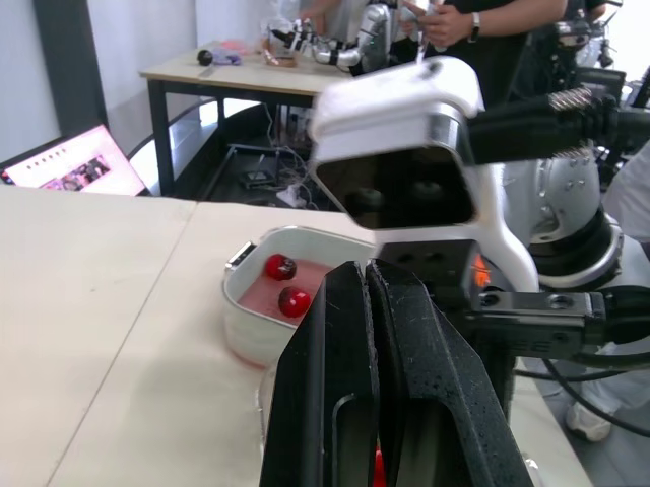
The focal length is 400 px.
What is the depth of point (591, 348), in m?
0.116
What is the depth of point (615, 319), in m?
0.118
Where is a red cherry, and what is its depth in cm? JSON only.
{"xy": [295, 301], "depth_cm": 36.6}
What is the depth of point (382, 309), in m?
0.072
